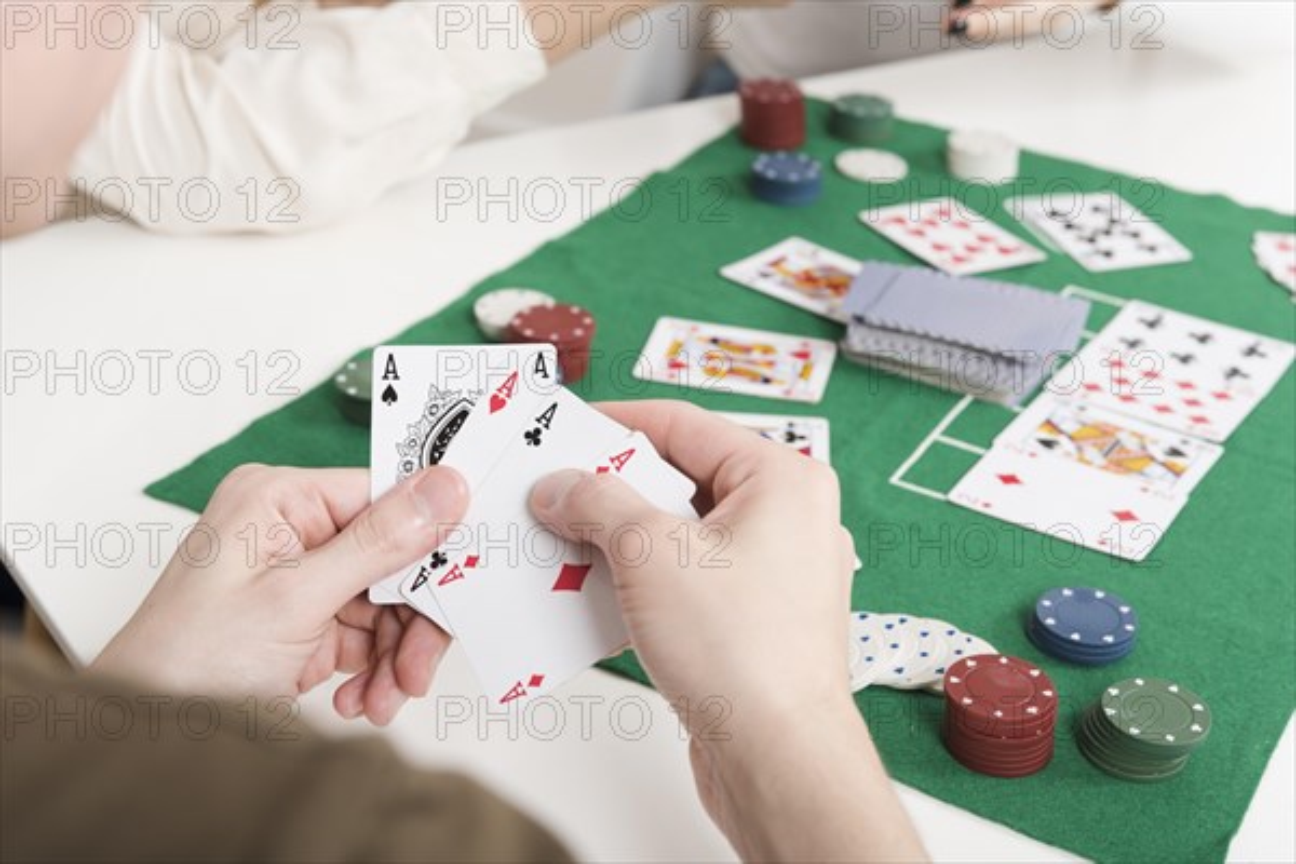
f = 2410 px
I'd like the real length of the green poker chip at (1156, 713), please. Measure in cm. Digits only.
3.8
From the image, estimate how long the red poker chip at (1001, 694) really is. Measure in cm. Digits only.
4.0
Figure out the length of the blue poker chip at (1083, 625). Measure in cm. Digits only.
3.8
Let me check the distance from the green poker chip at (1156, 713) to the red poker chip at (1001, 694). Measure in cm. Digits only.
5.4
